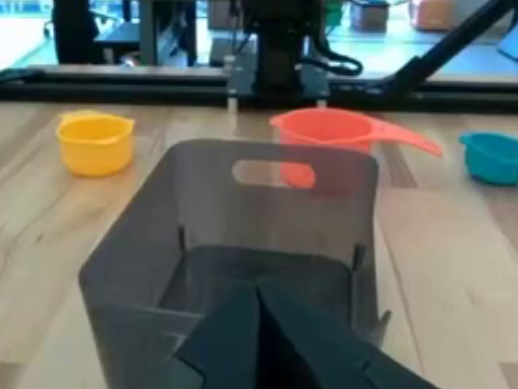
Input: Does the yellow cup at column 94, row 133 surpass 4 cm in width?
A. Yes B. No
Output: A
